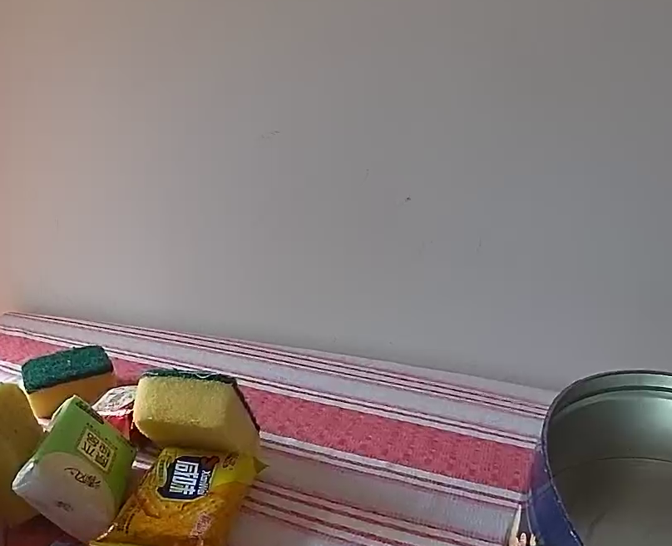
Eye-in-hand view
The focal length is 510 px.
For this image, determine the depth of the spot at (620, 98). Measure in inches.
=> 13.3 in.
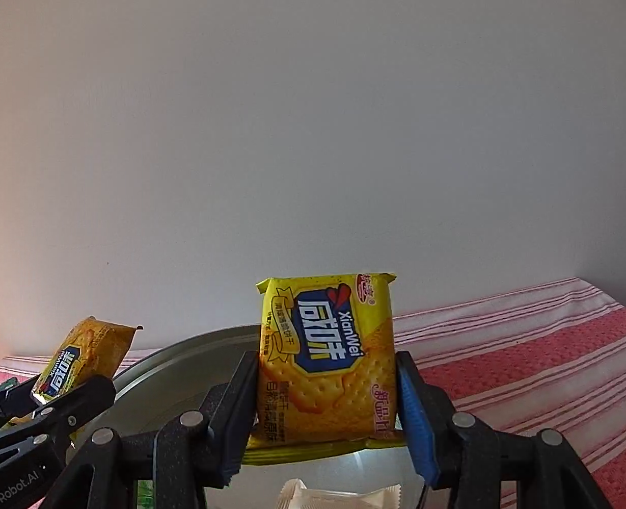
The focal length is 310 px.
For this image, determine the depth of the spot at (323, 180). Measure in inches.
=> 13.5 in.
